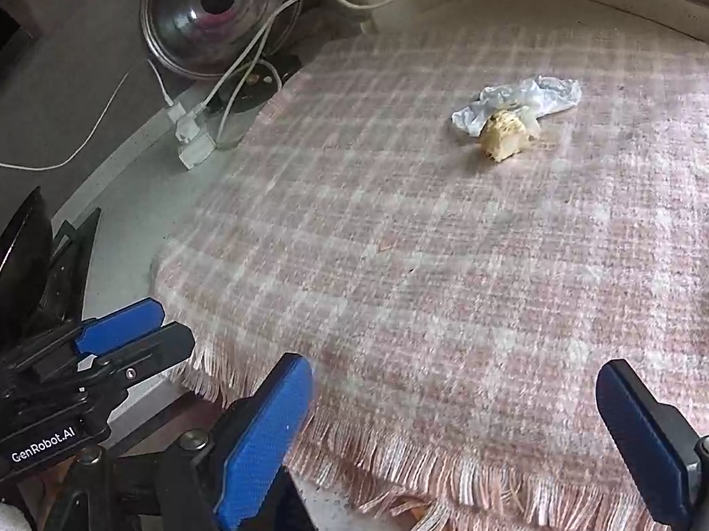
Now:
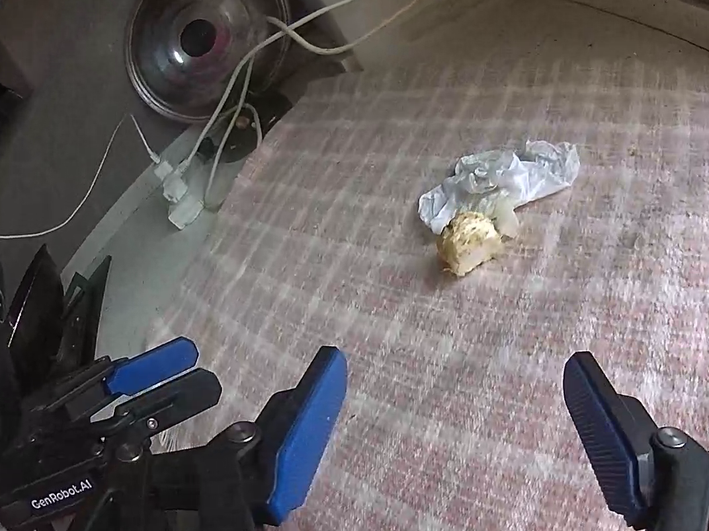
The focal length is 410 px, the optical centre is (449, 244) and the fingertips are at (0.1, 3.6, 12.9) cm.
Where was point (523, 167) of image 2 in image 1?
[539, 91]
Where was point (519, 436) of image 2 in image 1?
[571, 255]
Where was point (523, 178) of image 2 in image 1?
[540, 98]
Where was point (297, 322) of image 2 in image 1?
[341, 212]
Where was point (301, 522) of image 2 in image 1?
[364, 369]
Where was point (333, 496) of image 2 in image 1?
[401, 335]
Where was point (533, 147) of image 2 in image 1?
[544, 80]
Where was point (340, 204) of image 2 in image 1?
[372, 126]
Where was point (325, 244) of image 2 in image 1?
[363, 154]
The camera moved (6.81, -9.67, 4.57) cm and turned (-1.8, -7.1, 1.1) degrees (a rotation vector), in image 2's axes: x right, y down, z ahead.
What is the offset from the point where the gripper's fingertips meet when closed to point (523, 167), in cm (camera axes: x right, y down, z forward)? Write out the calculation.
Match in image 1: (539, 91)
Lens distortion: too large to triangulate
Depth by eye ≈ 27.9 cm
Right of the camera ≈ 5.1 cm
Down from the camera ≈ -5.4 cm
From the fingertips = (right, down, depth) − fingertips = (5.1, -5.4, 27.9) − (0.1, 3.6, 12.9) = (5.0, -9.0, 15.0) cm
Would the fingertips close on that exact spot? no
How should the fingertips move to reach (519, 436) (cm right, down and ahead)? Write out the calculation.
Match in image 1: (571, 255)
Lens distortion: too large to triangulate
Depth by eye ≈ 18.3 cm
Right of the camera ≈ 3.4 cm
Down from the camera ≈ 9.4 cm
From the fingertips = (right, down, depth) − fingertips = (3.4, 9.4, 18.3) − (0.1, 3.6, 12.9) = (3.3, 5.8, 5.4) cm
Would the fingertips close on that exact spot? no
